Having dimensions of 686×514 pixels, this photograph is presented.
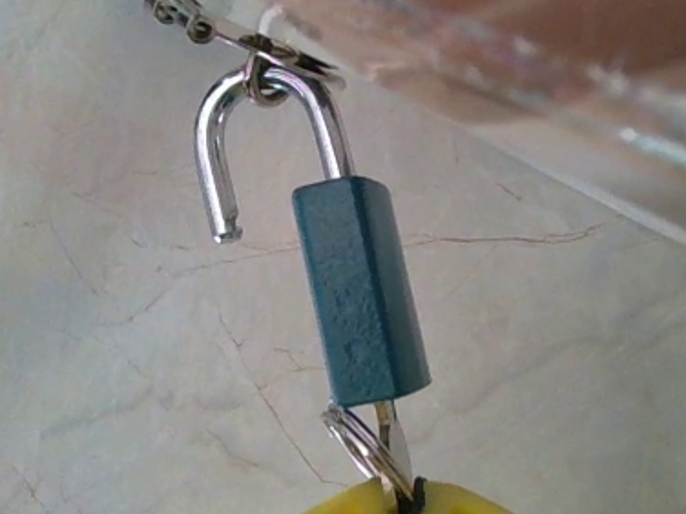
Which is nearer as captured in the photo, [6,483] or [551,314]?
[551,314]

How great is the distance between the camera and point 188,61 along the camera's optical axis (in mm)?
237

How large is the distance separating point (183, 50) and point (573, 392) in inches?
7.11

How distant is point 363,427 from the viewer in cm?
9.0

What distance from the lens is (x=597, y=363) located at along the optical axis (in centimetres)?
11.3

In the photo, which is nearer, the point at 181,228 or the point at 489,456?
the point at 489,456

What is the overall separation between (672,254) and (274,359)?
0.311 ft

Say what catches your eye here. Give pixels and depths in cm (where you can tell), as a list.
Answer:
- padlock (362,292): 8.1 cm
- key (400,494): 8.6 cm
- table (59,363): 24.9 cm
- small silver ring (358,449)

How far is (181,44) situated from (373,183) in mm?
181

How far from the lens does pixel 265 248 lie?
183 millimetres

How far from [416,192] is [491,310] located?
33mm

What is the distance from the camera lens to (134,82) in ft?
0.861

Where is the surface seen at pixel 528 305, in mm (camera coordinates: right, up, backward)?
(33, -9, -125)

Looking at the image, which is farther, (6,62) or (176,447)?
(6,62)

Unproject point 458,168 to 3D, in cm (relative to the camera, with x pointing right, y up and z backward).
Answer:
(2.4, 1.8, -14.4)

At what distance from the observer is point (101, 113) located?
27.7cm

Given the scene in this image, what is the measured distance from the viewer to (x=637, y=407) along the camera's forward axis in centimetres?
10.7

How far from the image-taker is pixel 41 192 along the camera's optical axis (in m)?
0.299
